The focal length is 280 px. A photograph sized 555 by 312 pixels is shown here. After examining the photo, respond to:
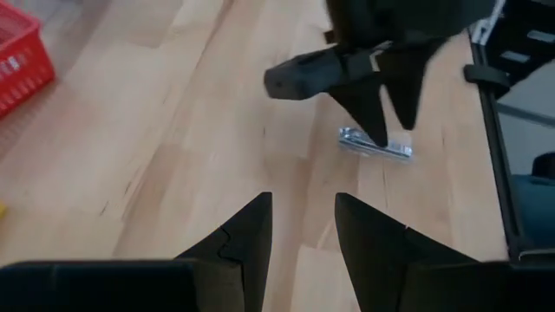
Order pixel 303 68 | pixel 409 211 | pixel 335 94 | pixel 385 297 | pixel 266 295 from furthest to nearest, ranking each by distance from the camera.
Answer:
pixel 409 211 > pixel 335 94 > pixel 266 295 > pixel 303 68 > pixel 385 297

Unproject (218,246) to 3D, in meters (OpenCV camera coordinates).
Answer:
(-0.014, 0.020, 0.065)

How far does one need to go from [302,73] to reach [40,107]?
0.242m

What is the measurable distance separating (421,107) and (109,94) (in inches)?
13.04

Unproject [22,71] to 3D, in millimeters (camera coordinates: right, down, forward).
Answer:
(-213, -73, 230)

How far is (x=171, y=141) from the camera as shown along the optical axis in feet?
0.838

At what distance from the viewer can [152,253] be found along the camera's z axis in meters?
0.213

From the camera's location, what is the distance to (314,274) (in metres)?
0.226

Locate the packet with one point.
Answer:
[374,145]

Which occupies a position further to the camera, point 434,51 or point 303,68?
point 434,51

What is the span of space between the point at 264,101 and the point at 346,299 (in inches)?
7.73

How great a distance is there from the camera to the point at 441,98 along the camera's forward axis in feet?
1.100

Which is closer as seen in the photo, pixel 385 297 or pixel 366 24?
pixel 385 297

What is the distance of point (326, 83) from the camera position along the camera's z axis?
0.177 m

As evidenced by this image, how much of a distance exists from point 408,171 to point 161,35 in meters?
0.301

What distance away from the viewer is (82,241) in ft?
0.685

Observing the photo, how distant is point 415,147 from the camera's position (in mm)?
297

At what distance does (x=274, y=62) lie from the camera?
316 mm
